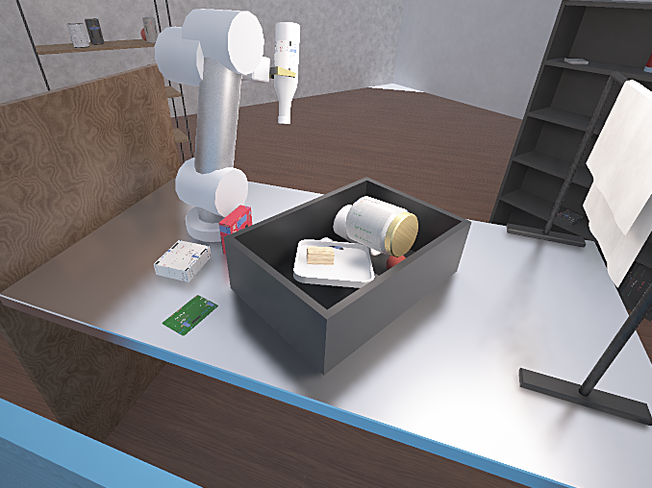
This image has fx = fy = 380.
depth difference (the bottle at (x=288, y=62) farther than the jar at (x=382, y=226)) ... 0.283 m
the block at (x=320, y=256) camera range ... 0.677 m
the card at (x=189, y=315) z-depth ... 0.663 m
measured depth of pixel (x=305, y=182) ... 2.566 m
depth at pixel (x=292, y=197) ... 1.040 m
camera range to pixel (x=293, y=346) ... 0.617 m
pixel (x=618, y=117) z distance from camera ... 0.634 m
